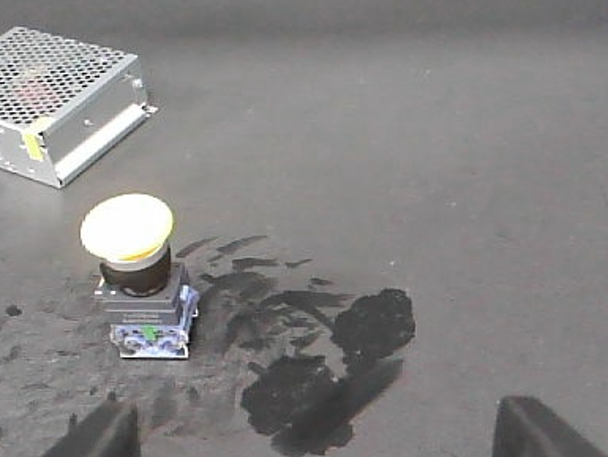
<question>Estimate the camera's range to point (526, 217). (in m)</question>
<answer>0.428</answer>
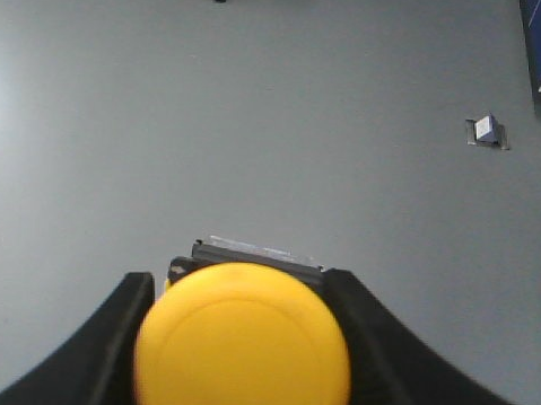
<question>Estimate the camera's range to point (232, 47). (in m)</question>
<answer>1.976</answer>
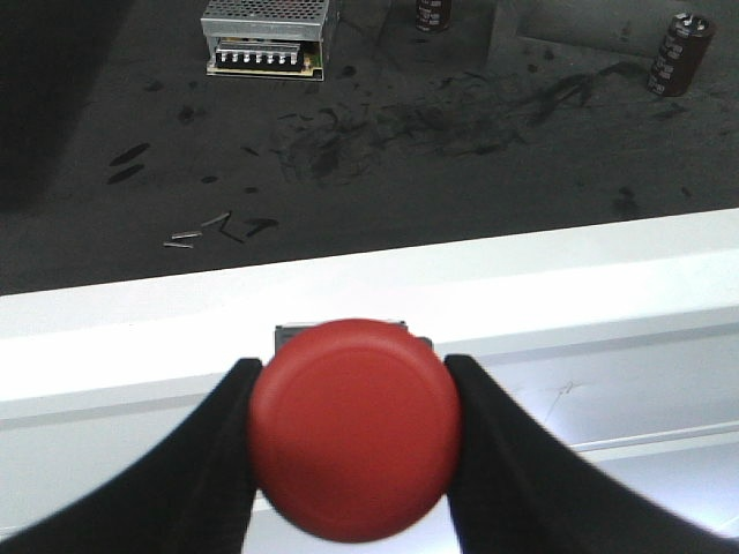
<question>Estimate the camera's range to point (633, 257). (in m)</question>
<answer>0.307</answer>
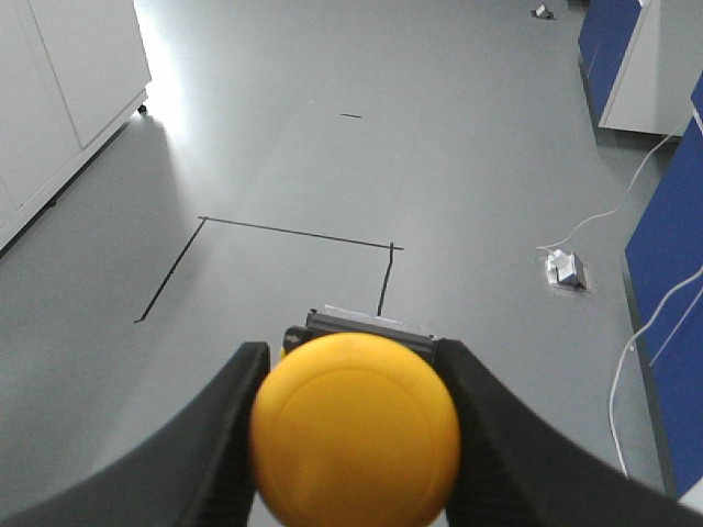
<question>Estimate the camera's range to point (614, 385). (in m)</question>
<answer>1.313</answer>
